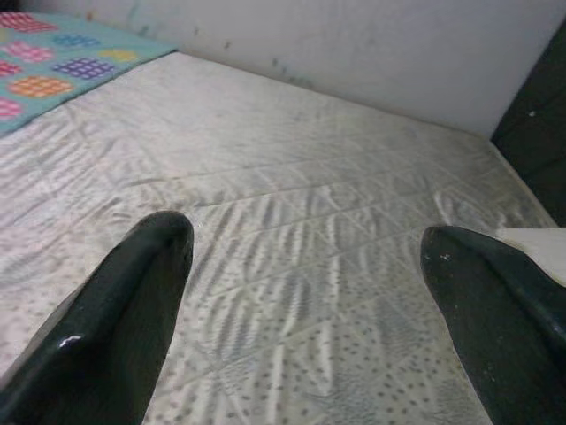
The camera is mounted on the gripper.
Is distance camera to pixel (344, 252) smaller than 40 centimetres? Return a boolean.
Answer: false
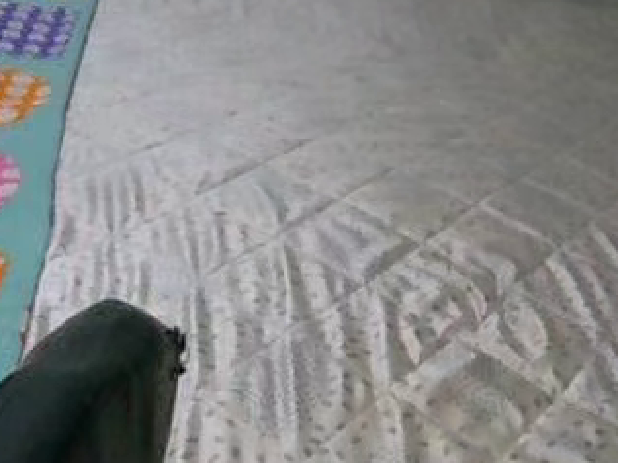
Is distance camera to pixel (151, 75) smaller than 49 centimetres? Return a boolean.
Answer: false
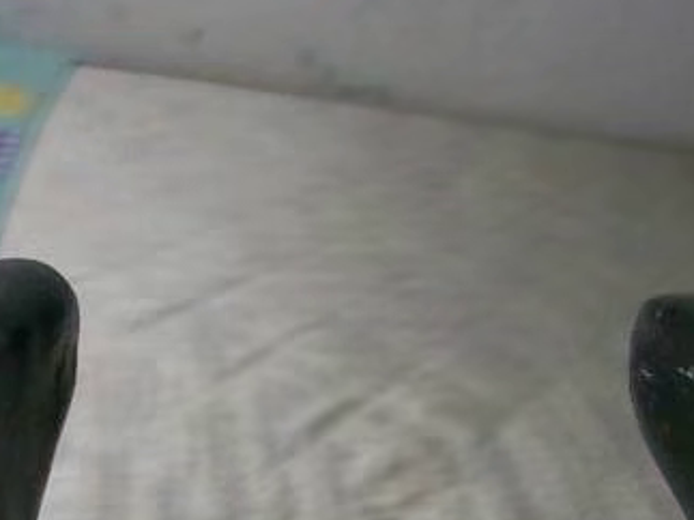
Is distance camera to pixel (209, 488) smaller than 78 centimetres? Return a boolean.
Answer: true
